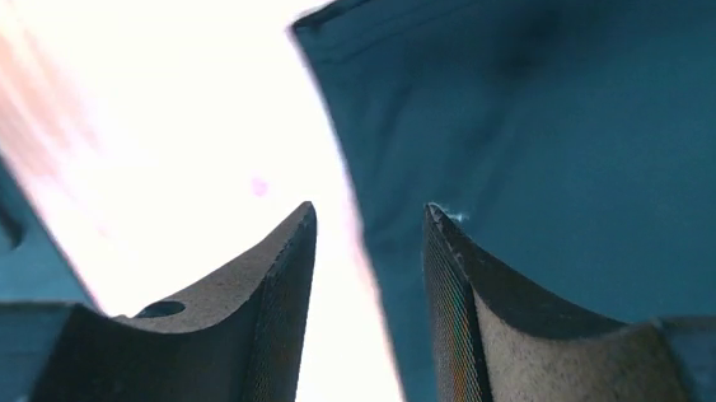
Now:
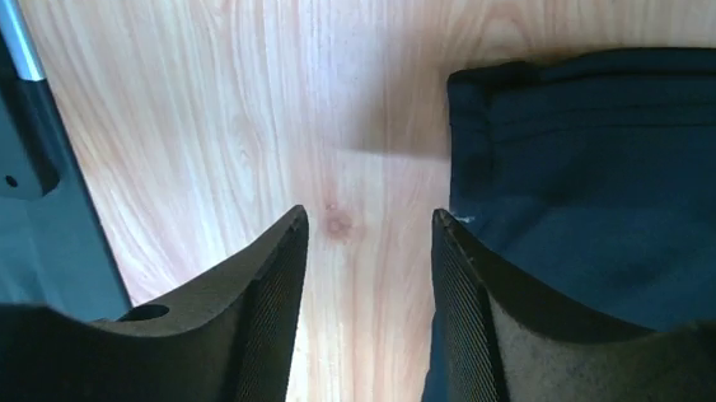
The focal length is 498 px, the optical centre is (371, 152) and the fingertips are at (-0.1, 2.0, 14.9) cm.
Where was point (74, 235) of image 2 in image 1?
[48, 280]
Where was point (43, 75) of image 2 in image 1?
out of view
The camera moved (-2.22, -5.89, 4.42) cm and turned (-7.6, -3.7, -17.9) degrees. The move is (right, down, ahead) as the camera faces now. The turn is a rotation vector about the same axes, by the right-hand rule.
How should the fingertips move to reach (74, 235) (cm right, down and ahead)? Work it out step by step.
Match in image 1: (48, 280)
Lens distortion: small
Corrected for the turn = (48, 280) rotated by (7.6, 3.7, 17.9) degrees = (83, 115)
Disparity in y = 115 − 235 = -120 px
Pixels from centre = 115 − 152 = -37 px
Depth = (focal length × move down − pixels from centre × move ahead) ÷ disparity = (498 × (-5.89) − (-37) × 4.42) ÷ (-120) = (-2933.22 − (-163.54)) ÷ (-120) = -2769.68 ÷ (-120) = 23.1 cm
Right of the camera ≈ -14.0 cm
Down from the camera ≈ 3.9 cm
From the fingertips = (right, down, depth) − fingertips = (-14.0, 3.9, 23.1) − (-0.1, 2.0, 14.9) = (-13.9, 1.9, 8.2) cm
Is that point where the fingertips would close? no
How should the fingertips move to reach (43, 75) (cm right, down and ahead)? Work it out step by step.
Match in image 1: out of view, so can't triangulate
Estimated depth ≈ 19.0 cm
Right of the camera ≈ -12.7 cm
Down from the camera ≈ -3.0 cm
From the fingertips = (right, down, depth) − fingertips = (-12.7, -3.0, 19.0) − (-0.1, 2.0, 14.9) = (-12.6, -5.0, 4.1) cm
Is that point where the fingertips would close? no
